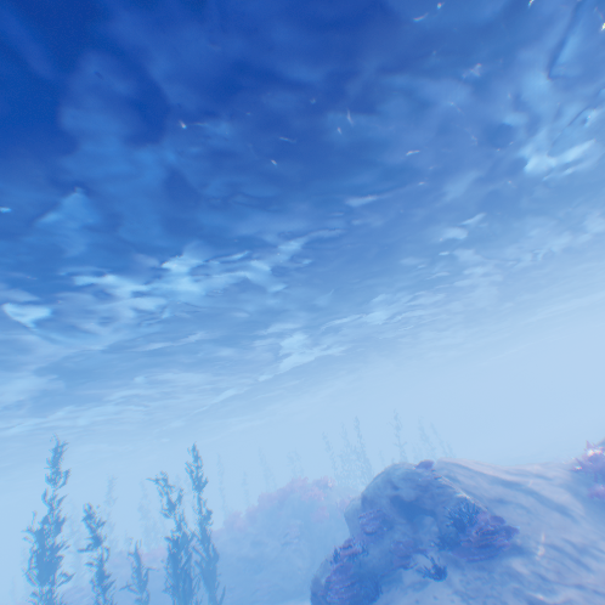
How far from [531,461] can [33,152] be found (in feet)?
132

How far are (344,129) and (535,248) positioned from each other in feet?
50.1

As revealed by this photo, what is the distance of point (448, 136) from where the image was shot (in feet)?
34.1

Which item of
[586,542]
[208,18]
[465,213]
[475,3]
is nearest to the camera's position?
[208,18]

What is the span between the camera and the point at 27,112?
7.52 m

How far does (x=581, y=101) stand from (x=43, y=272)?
1576 cm

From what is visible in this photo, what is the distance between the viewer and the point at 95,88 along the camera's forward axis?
7355 millimetres

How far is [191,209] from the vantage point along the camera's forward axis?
10.8 metres

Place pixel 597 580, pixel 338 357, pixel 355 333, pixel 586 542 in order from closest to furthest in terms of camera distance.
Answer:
pixel 597 580 → pixel 586 542 → pixel 355 333 → pixel 338 357

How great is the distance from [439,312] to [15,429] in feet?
97.5

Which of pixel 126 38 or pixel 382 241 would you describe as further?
pixel 382 241

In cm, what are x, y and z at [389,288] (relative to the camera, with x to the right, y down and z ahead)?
(459, -67, 1988)

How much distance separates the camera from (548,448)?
1451 inches

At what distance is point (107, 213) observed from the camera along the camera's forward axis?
33.7 feet

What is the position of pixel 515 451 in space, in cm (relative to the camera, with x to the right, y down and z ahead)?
(2476, 1727, 4195)

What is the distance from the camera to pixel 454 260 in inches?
729

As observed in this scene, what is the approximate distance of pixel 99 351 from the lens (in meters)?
18.4

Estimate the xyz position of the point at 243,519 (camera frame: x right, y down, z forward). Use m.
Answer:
(-3.57, 13.59, 23.92)

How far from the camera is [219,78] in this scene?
7633mm

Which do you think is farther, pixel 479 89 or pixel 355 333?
pixel 355 333

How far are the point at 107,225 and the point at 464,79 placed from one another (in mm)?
9389

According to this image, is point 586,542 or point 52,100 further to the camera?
point 586,542

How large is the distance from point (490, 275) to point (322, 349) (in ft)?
40.4
